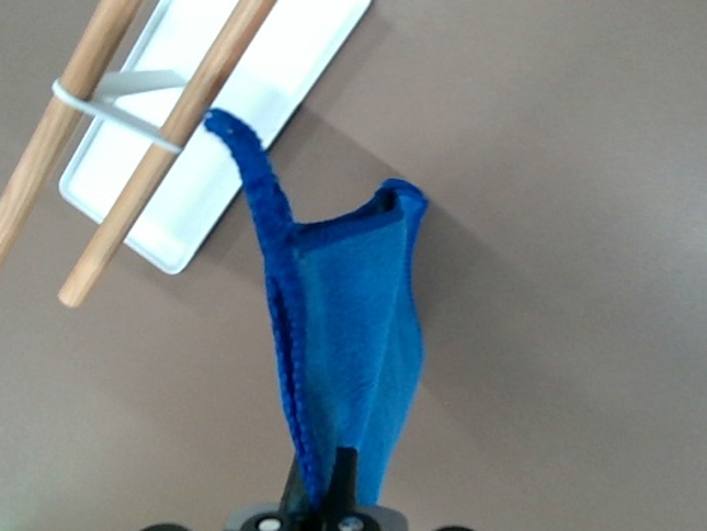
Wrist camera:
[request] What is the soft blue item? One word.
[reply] Cloth
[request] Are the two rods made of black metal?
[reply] No, the two rods look like light brown wood.
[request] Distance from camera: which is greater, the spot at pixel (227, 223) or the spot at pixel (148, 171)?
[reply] The spot at pixel (227, 223)
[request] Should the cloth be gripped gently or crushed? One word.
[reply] Gently
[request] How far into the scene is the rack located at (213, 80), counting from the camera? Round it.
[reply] 28 cm
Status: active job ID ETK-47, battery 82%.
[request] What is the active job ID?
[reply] ETK-47
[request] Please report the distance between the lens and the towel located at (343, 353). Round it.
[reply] 17 cm
